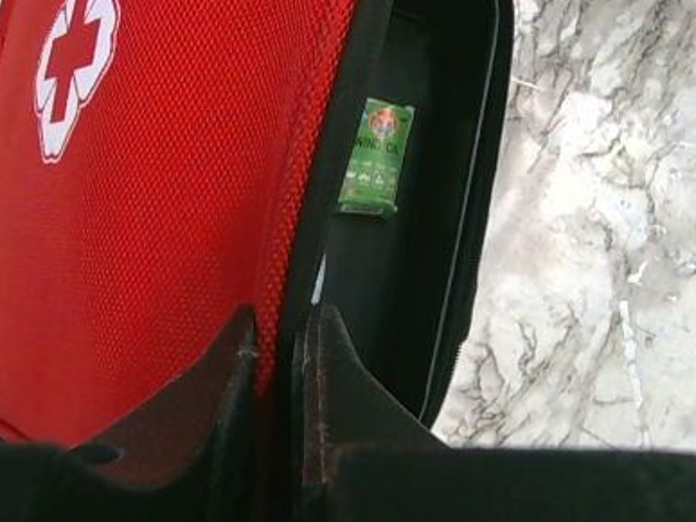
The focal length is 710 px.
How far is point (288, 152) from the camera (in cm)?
13.7
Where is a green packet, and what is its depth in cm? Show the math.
Position in the image: (369, 189)
Edge pixels: (365, 213), (385, 103)
Size in the image = √((385 - 365)² + (213 - 103)²) = 112 px
True size ≈ 5.9 cm
Depth = focal length × true size / size in the image = 710 × 5.9 / 112 = 37.4 cm
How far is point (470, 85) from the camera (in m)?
0.343
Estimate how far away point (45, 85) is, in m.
0.231
